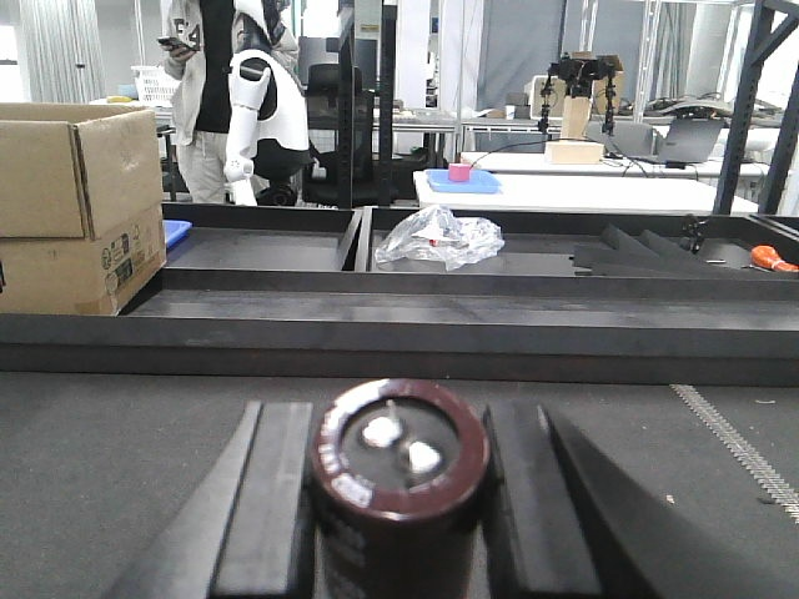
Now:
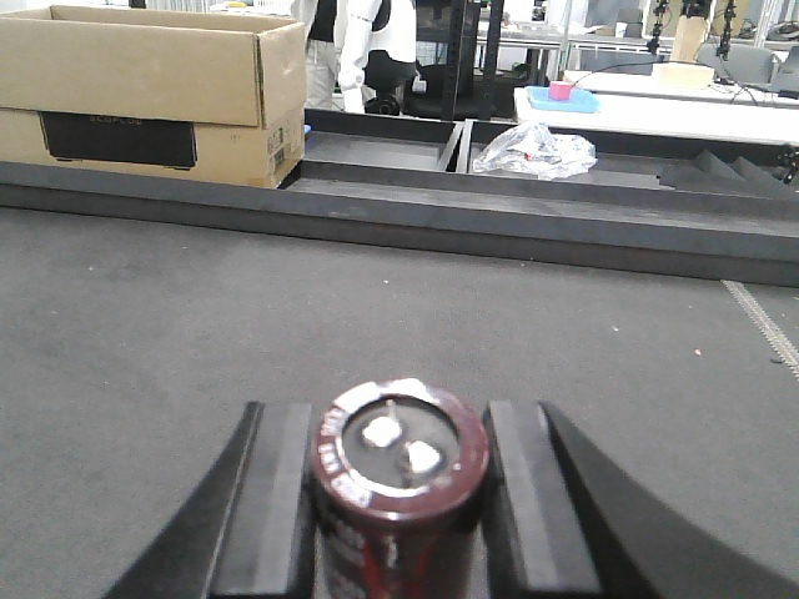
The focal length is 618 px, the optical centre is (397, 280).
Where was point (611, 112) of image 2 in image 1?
[512, 191]
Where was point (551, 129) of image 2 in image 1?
[454, 212]
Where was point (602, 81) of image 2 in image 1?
[499, 161]
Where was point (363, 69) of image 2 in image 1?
[252, 159]
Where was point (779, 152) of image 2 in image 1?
[683, 223]
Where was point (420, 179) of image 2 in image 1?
[309, 281]
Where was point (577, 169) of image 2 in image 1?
[486, 253]
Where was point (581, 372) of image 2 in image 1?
hidden
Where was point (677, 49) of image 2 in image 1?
[566, 127]
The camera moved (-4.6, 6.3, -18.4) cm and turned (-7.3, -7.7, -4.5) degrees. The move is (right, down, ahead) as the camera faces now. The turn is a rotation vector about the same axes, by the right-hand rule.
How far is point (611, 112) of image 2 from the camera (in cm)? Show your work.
In image 1: (512, 191)
Lens distortion: small
Corrected for the turn = (512, 191) rotated by (7.3, 7.7, 4.5) degrees = (615, 117)
Shift in y = 117 - 112 = 5 px, too small to triangulate
Depth ≈ 211.5 cm
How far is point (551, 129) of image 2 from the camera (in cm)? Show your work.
In image 1: (454, 212)
Lens distortion: small
Corrected for the turn = (454, 212) rotated by (7.3, 7.7, 4.5) degrees = (550, 136)
Shift in y = 136 - 129 = 7 px, too small to triangulate
Depth ≈ 186.3 cm
